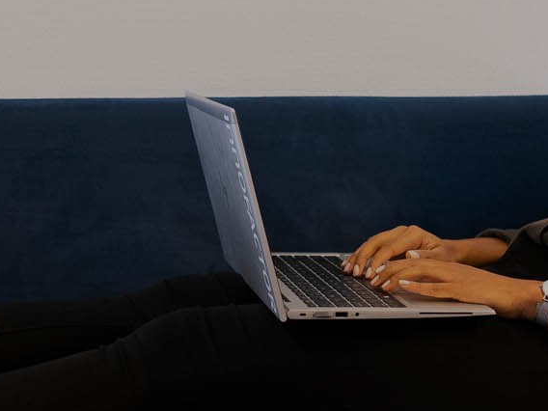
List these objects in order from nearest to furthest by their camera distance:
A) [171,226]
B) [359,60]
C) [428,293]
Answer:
1. [428,293]
2. [171,226]
3. [359,60]

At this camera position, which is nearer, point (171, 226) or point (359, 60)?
point (171, 226)

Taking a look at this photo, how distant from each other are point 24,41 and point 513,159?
90cm

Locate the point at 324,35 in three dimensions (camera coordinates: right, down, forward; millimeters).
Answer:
(97, -329, 2384)

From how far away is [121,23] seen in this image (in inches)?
89.6

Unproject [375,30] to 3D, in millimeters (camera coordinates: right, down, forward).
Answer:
(197, -340, 2404)

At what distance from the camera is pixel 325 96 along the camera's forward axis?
2.15 metres

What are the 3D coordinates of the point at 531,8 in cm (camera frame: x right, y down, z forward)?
(51, -39, 246)

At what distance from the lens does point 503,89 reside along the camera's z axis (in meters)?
2.49

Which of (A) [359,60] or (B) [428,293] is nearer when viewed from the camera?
(B) [428,293]

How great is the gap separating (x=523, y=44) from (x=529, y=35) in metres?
0.02

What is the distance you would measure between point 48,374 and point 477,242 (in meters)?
0.73

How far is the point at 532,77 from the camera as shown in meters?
2.49

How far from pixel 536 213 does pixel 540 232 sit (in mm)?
342

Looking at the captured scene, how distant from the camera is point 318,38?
7.81 feet

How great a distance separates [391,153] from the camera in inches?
83.0

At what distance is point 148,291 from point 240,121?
383 millimetres

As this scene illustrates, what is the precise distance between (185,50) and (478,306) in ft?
3.11

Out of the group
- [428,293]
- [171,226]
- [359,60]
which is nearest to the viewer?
[428,293]

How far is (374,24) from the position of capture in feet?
7.87

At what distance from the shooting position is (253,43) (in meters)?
2.35

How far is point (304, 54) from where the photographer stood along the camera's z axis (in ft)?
7.82
